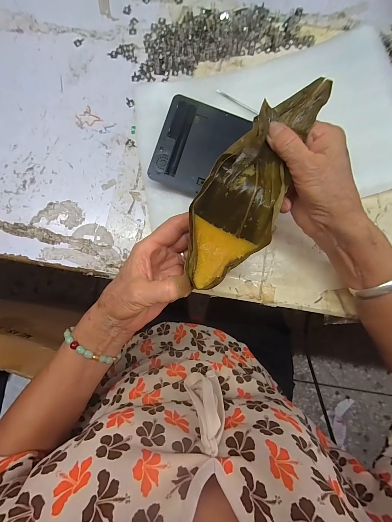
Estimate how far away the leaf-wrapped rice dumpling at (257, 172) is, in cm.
22.8
